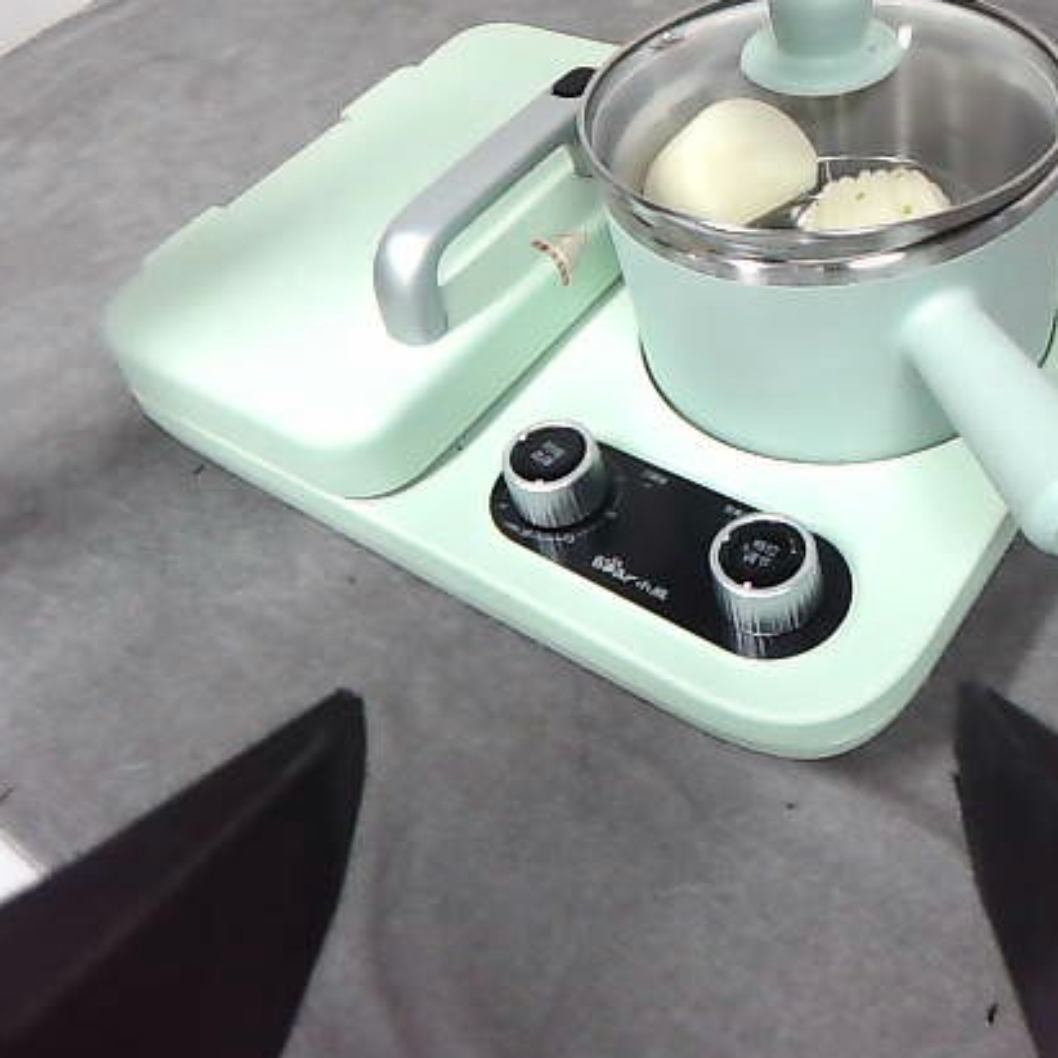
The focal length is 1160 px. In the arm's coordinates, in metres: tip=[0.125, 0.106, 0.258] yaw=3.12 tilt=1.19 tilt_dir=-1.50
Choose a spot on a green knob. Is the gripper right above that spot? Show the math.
Green knob: at (817, 19)
Going straight down, the gripper lands: below the picture
Gap right in the picture ≈ 0.036 m
Gap up in the picture ≈ 0.268 m
Picture right, in the arm's axes = (cos(yaw), sin(yaw)) = (cos(3.12), sin(3.12)) = (-1.000, 0.022)
Picture up, in the arm's axes = (-sin(yaw), cos(yaw)) = (-0.022, -1.000)
Move = gap right · picture right + gap up · picture up = 0.036 · (-1.000, 0.022) + 0.268 · (-0.022, -1.000) = (-0.042, -0.267) m
Goal = tip + move = (0.125, 0.106) + (-0.042, -0.267) = (0.083, -0.161) m
Distance to move = √((-0.042)² + (-0.267)²) = 0.270 m
Lined up (within 0.02 m)? 0.270 ≥ 0.02, so no
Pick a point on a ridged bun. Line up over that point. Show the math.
Ridged bun: at (876, 199)
Going straight down, the gripper lands: below the picture
Gap right in the picture ≈ 0.048 m
Gap up in the picture ≈ 0.267 m
Picture right, in the arm's axes = (cos(yaw), sin(yaw)) = (cos(3.12), sin(3.12)) = (-1.000, 0.022)
Picture up, in the arm's axes = (-sin(yaw), cos(yaw)) = (-0.022, -1.000)
Move = gap right · picture right + gap up · picture up = 0.048 · (-1.000, 0.022) + 0.267 · (-0.022, -1.000) = (-0.054, -0.266) m
Goal = tip + move = (0.125, 0.106) + (-0.054, -0.266) = (0.071, -0.160) m
Distance to move = √((-0.054)² + (-0.266)²) = 0.271 m
Lined up before the move (within 0.02 m)? 0.271 ≥ 0.02, so no
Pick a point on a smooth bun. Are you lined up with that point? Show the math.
Smooth bun: at (732, 163)
Going straight down, the gripper lands: below the picture
Gap right in the picture ≈ 0.003 m
Gap up in the picture ≈ 0.288 m
Picture right, in the arm's axes = (cos(yaw), sin(yaw)) = (cos(3.12), sin(3.12)) = (-1.000, 0.022)
Picture up, in the arm's axes = (-sin(yaw), cos(yaw)) = (-0.022, -1.000)
Move = gap right · picture right + gap up · picture up = 0.003 · (-1.000, 0.022) + 0.288 · (-0.022, -1.000) = (-0.009, -0.288) m
Goal = tip + move = (0.125, 0.106) + (-0.009, -0.288) = (0.116, -0.182) m
Distance to move = √((-0.009)² + (-0.288)²) = 0.288 m
Lined up (within 0.02 m)? 0.288 ≥ 0.02, so no
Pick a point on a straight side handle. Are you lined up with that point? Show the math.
Straight side handle: at (1023, 431)
Going straight down, the gripper lands: below the picture
Gap right in the picture ≈ 0.072 m
Gap up in the picture ≈ 0.156 m
Picture right, in the arm's axes = (cos(yaw), sin(yaw)) = (cos(3.12), sin(3.12)) = (-1.000, 0.022)
Picture up, in the arm's axes = (-sin(yaw), cos(yaw)) = (-0.022, -1.000)
Move = gap right · picture right + gap up · picture up = 0.072 · (-1.000, 0.022) + 0.156 · (-0.022, -1.000) = (-0.075, -0.154) m
Goal = tip + move = (0.125, 0.106) + (-0.075, -0.154) = (0.050, -0.048) m
Distance to move = √((-0.075)² + (-0.154)²) = 0.171 m
Lined up (within 0.02 m)? 0.171 ≥ 0.02, so no
